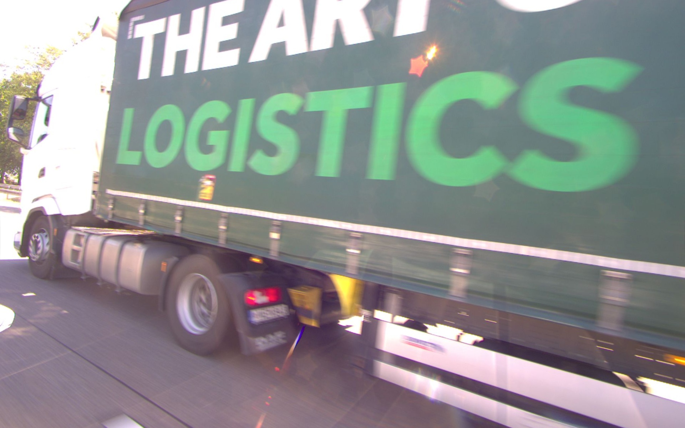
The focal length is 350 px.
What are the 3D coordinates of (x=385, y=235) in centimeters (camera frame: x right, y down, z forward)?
(28, 8, 241)

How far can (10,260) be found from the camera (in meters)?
6.70

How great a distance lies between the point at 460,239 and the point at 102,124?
194 inches

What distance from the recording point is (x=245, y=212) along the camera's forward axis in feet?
10.6

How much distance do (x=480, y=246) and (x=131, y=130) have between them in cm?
423

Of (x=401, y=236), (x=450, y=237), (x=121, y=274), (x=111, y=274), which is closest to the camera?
(x=450, y=237)

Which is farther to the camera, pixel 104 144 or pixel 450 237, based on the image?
pixel 104 144

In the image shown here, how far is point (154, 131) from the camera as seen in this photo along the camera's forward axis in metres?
4.08

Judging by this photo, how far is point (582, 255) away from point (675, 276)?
37 centimetres

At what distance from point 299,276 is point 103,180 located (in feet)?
10.8

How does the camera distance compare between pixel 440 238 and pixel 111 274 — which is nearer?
pixel 440 238

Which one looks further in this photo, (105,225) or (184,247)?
(105,225)

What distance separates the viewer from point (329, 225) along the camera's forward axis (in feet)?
8.96

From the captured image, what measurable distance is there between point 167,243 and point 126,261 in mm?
522

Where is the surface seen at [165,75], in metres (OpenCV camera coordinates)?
(-2.07, -1.64, 4.06)

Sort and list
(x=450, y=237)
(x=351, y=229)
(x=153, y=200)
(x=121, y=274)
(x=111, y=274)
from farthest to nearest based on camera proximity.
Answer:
(x=111, y=274)
(x=121, y=274)
(x=153, y=200)
(x=351, y=229)
(x=450, y=237)

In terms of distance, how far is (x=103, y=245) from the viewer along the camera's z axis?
15.4ft

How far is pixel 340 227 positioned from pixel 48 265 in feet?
17.9

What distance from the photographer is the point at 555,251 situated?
1.94 m

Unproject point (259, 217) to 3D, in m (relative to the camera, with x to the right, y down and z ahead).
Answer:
(-0.75, -0.06, 3.11)

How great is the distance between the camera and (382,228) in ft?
8.04

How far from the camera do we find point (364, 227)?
2.54 metres

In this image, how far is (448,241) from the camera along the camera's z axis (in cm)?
220
